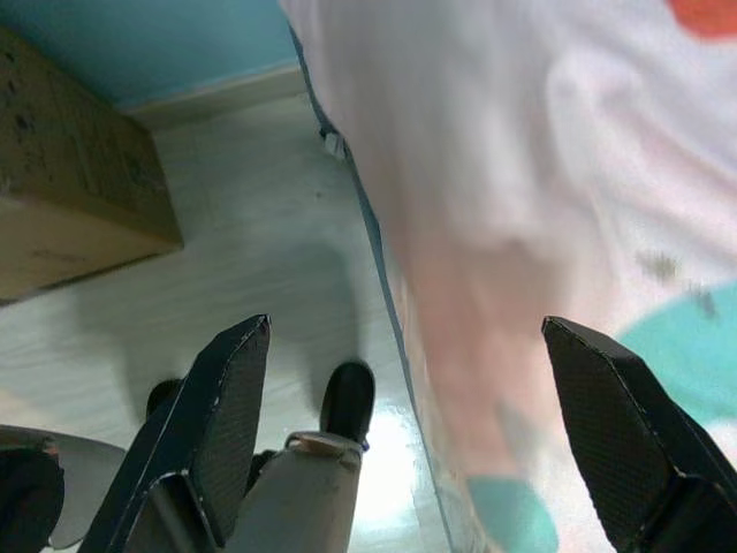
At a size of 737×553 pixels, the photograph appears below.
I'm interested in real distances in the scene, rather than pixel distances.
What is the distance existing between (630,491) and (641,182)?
0.294ft

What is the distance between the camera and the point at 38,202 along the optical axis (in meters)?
0.406

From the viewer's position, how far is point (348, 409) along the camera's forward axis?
596 mm

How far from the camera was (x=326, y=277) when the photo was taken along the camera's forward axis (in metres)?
0.662

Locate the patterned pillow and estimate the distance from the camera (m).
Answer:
(518, 207), 0.141 m

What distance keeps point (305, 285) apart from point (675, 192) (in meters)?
0.561

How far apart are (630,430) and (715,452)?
0.011 metres

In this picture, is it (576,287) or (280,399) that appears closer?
(576,287)

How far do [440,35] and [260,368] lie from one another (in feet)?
0.413

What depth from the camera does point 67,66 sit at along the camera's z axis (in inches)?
21.19

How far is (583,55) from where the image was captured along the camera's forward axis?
13.6 cm

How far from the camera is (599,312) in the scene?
131 millimetres

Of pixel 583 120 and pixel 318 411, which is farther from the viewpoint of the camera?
pixel 318 411

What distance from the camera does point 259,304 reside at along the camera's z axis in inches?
26.00

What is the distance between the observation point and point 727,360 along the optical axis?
0.413 feet

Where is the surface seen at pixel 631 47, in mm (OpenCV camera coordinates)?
(79, -67, 138)

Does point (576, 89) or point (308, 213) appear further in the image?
point (308, 213)

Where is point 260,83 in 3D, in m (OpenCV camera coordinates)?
(-0.154, -0.268, 0.656)
